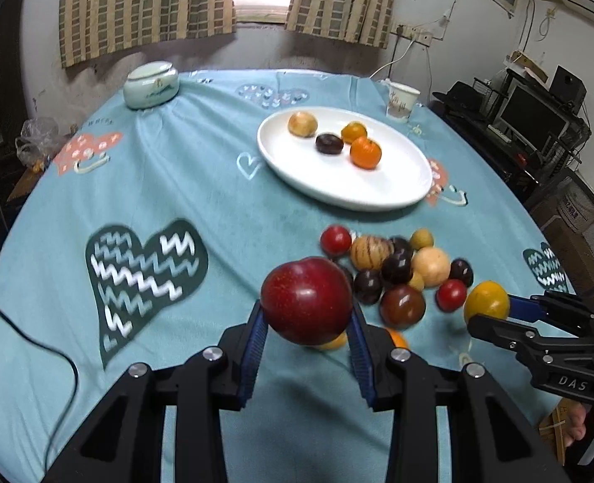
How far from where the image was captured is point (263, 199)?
0.293m

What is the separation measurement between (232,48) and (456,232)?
3.782ft

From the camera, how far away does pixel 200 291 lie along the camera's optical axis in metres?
0.213

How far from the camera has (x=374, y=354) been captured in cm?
7.7

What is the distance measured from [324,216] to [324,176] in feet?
0.230

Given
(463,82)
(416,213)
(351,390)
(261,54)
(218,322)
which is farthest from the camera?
(463,82)

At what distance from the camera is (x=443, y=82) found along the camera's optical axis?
1.099 m

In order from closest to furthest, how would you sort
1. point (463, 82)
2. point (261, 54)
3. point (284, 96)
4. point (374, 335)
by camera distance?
point (374, 335) < point (284, 96) < point (261, 54) < point (463, 82)

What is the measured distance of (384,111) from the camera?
1.762 feet

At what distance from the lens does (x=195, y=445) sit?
0.040 metres

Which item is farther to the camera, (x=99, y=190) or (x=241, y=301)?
(x=99, y=190)

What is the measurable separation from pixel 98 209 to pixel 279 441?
1.038 ft

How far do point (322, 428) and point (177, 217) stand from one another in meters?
0.243

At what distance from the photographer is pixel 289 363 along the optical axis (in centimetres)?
18.3

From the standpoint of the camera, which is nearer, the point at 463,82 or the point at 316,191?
the point at 316,191

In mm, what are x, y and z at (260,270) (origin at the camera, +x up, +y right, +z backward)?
(-27, -33, -234)

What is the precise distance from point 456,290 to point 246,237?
8.55 inches

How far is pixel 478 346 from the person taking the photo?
20.0 cm

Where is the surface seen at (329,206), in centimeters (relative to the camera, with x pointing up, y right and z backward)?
(4.1, 3.9, -29.8)

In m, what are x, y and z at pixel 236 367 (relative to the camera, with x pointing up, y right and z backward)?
(-0.040, -0.020, -0.074)

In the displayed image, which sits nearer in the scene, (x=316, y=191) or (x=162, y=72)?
(x=316, y=191)

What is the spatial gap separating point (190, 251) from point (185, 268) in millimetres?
19

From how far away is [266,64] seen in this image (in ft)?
3.243
